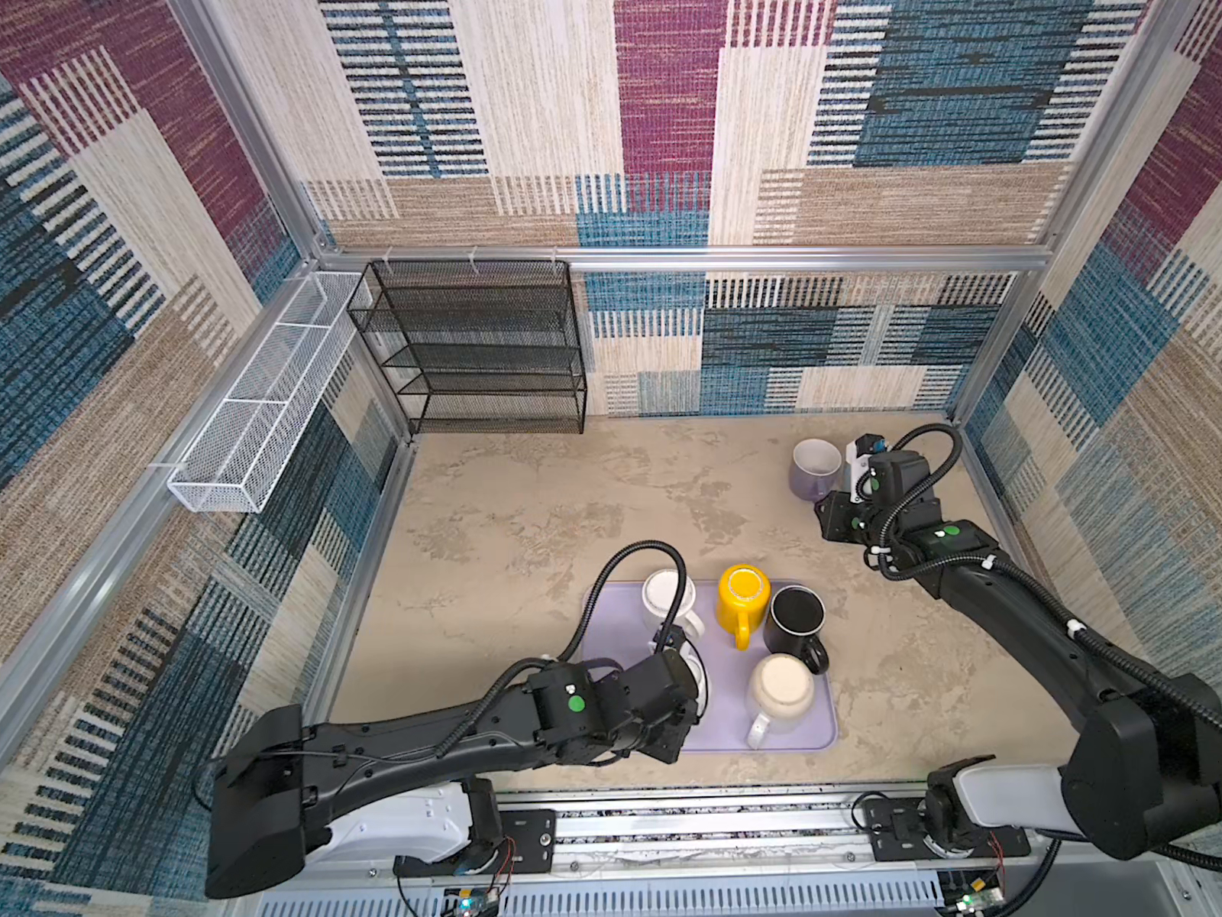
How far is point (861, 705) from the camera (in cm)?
86.3
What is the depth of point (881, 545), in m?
0.642
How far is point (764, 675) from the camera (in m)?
0.791
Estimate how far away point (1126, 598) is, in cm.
83.6
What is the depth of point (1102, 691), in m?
0.440
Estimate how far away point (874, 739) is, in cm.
82.9
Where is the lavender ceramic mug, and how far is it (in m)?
(816, 464), 1.106 m
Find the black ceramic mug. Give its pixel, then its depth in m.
(796, 613), 0.848 m
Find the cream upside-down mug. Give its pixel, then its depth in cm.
(782, 685), 78.8 cm
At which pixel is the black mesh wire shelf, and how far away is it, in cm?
(465, 346), 112.6 cm
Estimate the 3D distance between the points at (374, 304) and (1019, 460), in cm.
117.6
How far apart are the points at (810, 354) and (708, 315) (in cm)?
23.2
